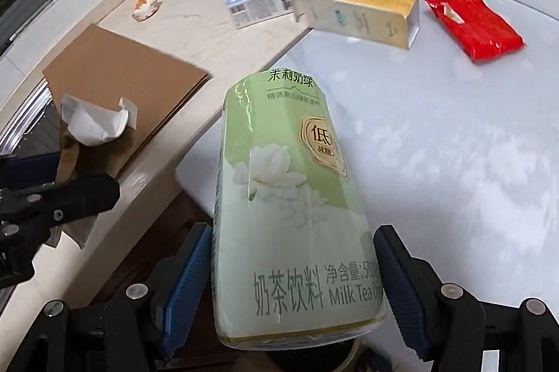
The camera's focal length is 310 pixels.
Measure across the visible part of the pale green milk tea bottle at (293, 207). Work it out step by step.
True size ≈ 5.3 cm
Opposite edges: (213, 220), (360, 197)
Apparent size = √((360 - 213)² + (220 - 197)²) = 149 px
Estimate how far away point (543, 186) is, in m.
0.154
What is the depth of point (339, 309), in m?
0.078
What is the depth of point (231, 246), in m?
0.091
